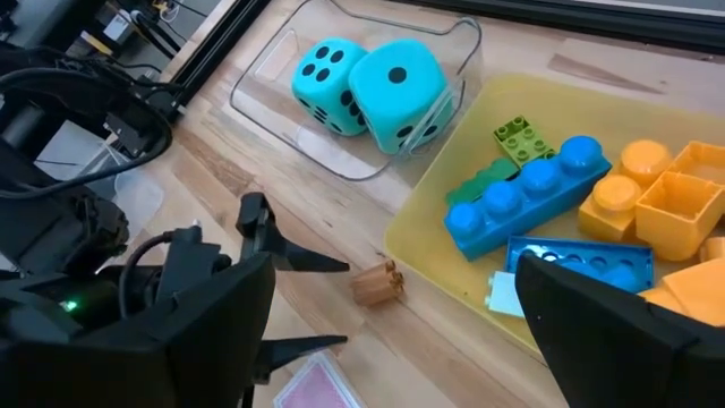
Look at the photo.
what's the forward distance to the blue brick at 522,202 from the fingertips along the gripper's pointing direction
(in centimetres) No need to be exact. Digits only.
17
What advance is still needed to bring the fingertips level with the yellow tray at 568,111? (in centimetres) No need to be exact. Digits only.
21
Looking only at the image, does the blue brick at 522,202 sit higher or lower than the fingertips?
higher
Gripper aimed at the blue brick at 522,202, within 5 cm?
no
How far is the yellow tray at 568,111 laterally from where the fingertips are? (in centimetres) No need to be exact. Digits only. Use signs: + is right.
16
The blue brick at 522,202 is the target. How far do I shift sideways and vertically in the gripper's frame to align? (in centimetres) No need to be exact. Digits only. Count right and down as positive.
11, 4
